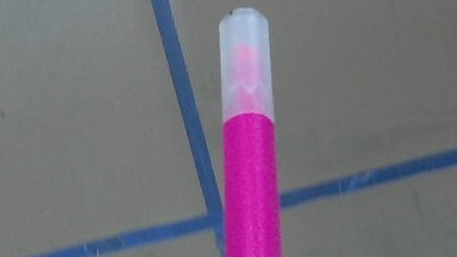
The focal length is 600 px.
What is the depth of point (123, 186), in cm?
36.8
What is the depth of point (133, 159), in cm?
36.5
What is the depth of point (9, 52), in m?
0.355
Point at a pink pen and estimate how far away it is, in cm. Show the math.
Position in the image: (252, 194)
Opposite edges: (226, 239), (279, 236)
Span in the image = sqrt((279 - 226)**2 + (239 - 236)**2) = 53 px
Physical span ~ 1.4 cm
Distance = focal length * physical span / span in the image = 600 * 1.4 / 53 = 15.8 cm
